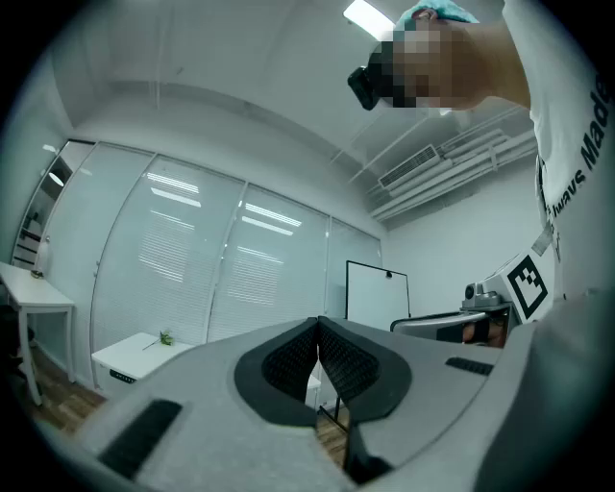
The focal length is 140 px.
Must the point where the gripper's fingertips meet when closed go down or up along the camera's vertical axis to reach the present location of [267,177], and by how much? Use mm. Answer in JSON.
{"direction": "up", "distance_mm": 842}

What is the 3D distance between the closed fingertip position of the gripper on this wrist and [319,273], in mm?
1492

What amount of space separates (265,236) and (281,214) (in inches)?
12.56

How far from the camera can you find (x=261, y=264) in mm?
1302

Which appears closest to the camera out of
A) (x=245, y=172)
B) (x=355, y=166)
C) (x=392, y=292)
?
(x=245, y=172)

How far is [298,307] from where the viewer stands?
53.38 inches

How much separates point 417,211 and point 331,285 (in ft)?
6.376

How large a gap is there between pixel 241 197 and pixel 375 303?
180.1cm

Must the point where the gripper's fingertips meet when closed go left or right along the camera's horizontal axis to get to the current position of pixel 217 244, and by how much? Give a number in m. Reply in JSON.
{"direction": "left", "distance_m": 0.805}

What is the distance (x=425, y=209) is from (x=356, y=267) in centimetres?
168.5

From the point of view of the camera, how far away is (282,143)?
1.798 m

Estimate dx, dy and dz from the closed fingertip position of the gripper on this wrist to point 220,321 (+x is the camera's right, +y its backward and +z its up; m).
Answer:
(-0.732, -0.886, -0.567)

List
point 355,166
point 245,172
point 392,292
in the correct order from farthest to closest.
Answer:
point 355,166 → point 392,292 → point 245,172

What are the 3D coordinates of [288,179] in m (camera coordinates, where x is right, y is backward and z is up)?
(-0.255, -1.696, 0.824)

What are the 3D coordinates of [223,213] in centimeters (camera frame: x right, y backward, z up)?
(-80.3, -122.5, 29.7)

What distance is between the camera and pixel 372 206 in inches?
97.94

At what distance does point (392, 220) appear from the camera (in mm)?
2480

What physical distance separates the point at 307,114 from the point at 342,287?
226.6cm

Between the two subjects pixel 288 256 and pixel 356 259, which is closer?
pixel 288 256

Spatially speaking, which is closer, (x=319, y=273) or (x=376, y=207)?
(x=319, y=273)

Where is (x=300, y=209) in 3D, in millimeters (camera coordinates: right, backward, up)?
(-108, -1690, 423)

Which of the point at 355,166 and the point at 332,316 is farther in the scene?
the point at 355,166

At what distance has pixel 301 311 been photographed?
4.446 ft

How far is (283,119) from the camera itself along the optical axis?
173.0cm

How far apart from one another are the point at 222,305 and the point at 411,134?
9.831ft

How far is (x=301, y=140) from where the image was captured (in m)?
2.008

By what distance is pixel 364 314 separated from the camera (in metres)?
1.353
